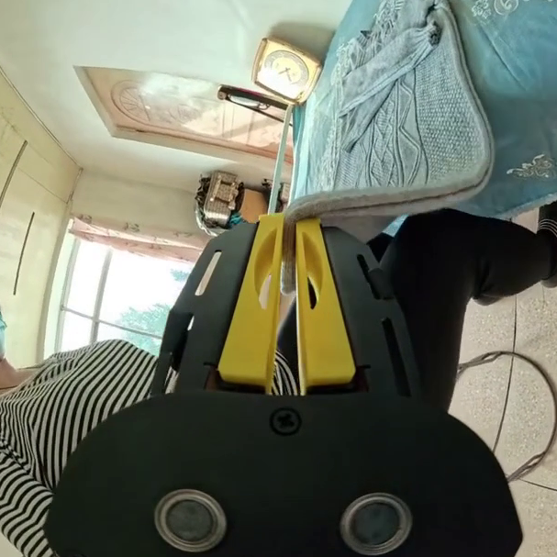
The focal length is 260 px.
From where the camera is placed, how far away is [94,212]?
287.1cm

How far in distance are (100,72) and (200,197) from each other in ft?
5.178

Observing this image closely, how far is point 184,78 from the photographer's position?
1.324 metres

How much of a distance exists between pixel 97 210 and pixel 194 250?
1487mm

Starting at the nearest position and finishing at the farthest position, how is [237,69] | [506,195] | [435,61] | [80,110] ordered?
[435,61] < [506,195] < [237,69] < [80,110]

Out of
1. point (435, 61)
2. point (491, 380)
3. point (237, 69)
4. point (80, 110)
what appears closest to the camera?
point (435, 61)

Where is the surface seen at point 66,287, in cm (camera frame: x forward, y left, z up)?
(303.1, 306.6, -29.5)

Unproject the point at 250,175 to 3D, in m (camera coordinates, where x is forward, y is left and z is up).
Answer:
(2.551, 0.299, 1.077)

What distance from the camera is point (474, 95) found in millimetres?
212

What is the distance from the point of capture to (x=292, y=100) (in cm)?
126.0

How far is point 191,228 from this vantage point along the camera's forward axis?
10.315 ft

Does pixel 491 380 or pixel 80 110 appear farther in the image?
pixel 80 110

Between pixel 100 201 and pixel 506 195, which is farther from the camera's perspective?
pixel 100 201

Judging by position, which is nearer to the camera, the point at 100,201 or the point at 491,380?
the point at 491,380

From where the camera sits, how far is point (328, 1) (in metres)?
0.660

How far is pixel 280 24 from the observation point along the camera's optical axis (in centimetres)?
82.7

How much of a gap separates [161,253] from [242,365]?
3.314 metres

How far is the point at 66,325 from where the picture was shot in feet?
9.881

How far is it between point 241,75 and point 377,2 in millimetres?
1012

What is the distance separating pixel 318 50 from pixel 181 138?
1.684 metres

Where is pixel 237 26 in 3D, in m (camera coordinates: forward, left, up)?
(0.858, 0.224, 1.233)

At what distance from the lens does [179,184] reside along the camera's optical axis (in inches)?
118.38

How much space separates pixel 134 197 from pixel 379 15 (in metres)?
3.405
